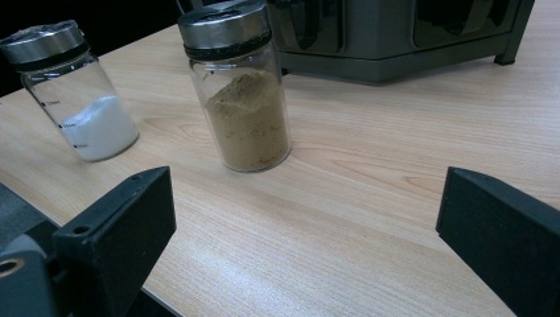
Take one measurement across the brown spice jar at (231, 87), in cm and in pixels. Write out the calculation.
Physical size ≈ 5.2 cm
Endpoints: (197, 95), (281, 78)
Apparent size = √((281 - 197)² + (95 - 78)²) = 86 px
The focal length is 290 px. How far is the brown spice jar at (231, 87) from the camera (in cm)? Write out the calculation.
Distance from the camera = focal length × physical size / apparent size = 290 × 5.2 / 86 = 17.5 cm
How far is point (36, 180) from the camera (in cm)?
24.1
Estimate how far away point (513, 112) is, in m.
0.206
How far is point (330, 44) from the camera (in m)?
0.256
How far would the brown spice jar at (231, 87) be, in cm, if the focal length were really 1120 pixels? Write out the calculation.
Distance from the camera = focal length × physical size / apparent size = 1120 × 5.2 / 86 = 67.7 cm
